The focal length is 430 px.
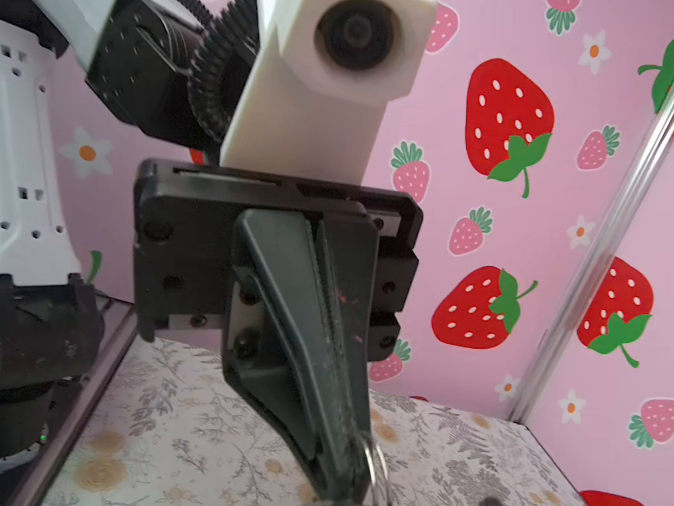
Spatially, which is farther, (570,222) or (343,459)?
(570,222)

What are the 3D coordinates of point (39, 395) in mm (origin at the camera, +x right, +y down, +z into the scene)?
(-236, 110, 399)

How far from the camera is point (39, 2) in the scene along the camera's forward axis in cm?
31.8

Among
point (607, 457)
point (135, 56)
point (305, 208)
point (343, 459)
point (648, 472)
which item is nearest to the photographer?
point (343, 459)

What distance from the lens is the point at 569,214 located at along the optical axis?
77.9 centimetres

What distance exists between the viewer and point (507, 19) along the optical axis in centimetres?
67.5

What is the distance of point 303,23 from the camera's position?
112 mm

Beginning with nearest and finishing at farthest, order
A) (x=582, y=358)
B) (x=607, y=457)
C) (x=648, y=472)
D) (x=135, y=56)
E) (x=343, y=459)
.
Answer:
(x=343, y=459), (x=135, y=56), (x=648, y=472), (x=607, y=457), (x=582, y=358)

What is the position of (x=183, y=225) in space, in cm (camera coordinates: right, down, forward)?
(-4.4, -0.7, 14.3)

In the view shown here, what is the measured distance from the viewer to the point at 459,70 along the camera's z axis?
689 mm

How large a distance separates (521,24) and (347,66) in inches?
27.55

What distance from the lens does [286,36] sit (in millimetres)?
115

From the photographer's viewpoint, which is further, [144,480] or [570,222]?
[570,222]

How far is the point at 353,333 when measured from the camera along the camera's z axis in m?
0.124

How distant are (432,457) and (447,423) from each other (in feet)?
0.388

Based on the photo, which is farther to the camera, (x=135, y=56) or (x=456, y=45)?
(x=456, y=45)

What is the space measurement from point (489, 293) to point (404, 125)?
33.8cm

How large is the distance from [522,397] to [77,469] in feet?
2.519

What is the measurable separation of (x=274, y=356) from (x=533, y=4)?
0.741m

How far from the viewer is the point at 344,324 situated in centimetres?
12.4

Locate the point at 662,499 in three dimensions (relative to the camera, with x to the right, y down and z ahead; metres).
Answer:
(0.486, 0.346, 0.554)

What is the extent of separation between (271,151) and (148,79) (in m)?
0.117

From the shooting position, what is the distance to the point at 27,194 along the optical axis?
376mm
